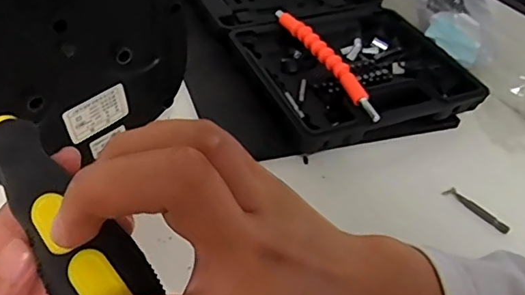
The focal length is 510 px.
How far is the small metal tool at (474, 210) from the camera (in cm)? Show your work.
Edges: (446, 190), (509, 231)
Physical span across the view ≈ 6.3 cm
Apparent span = √((509 − 446)² + (231 − 190)²) = 75 px
Distance from the camera = focal length × physical span ÷ apparent span = 510 × 6.3 ÷ 75 = 42.8 cm
